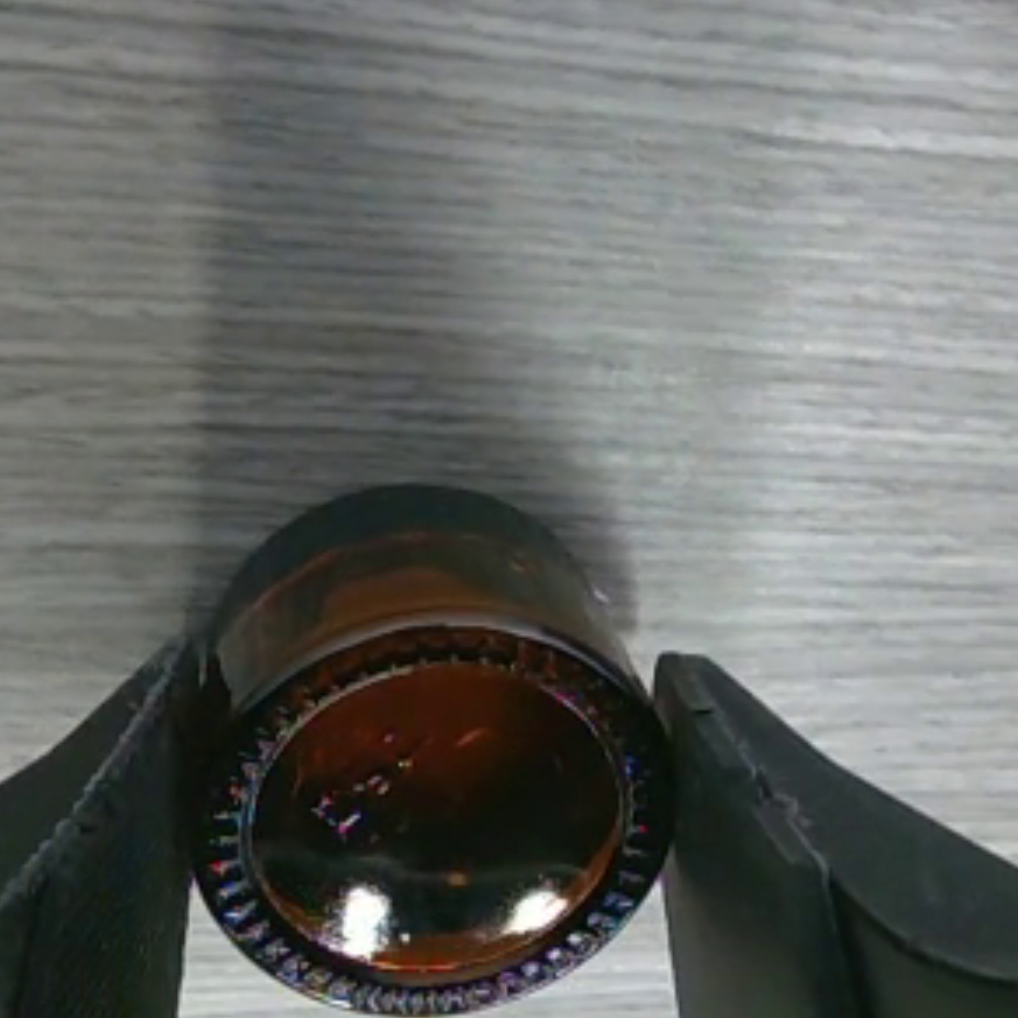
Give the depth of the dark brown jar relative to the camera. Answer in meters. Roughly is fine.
0.12
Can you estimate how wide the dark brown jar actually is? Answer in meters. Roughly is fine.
0.04
